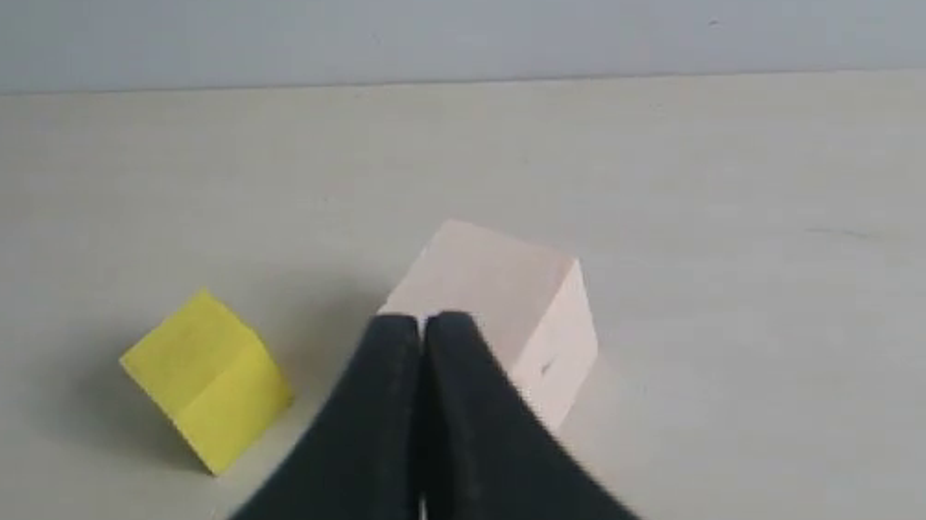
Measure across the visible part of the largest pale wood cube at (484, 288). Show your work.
Real size ~ 11.0 cm
Edges: (424, 247), (593, 363)
Size in the image = sqrt((593 - 424)**2 + (363 - 247)**2) = 205 px
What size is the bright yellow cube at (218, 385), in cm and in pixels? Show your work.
Real size ~ 8.2 cm
Edges: (165, 321), (259, 433)
Size in the image = sqrt((259 - 165)**2 + (433 - 321)**2) = 146 px
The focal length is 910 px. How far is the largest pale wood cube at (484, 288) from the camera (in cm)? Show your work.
Depth = focal length * real size / size in the image = 910 * 11.0 / 205 = 48.8 cm
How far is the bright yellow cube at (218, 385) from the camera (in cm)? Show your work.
Depth = focal length * real size / size in the image = 910 * 8.2 / 146 = 51.1 cm
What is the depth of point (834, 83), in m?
0.606
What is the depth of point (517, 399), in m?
0.093
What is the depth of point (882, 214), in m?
0.520
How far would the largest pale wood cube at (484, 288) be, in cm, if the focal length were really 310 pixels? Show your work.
Depth = focal length * real size / size in the image = 310 * 11.0 / 205 = 16.6 cm
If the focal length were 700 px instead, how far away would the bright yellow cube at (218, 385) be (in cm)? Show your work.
Depth = focal length * real size / size in the image = 700 * 8.2 / 146 = 39.3 cm
